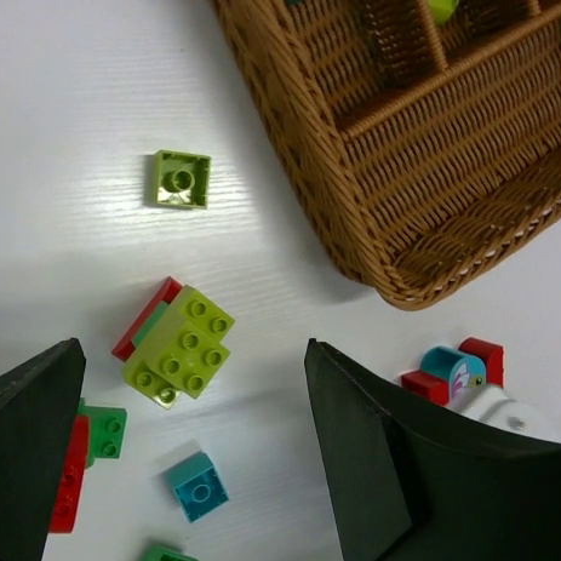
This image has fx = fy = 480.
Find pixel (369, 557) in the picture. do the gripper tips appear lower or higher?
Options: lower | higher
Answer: higher
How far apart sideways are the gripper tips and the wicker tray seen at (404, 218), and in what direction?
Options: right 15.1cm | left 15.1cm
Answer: right 15.1cm
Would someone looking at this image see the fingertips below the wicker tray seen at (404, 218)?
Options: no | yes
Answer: yes
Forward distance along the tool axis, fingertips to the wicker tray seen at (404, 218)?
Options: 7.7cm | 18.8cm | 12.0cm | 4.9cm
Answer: 18.8cm
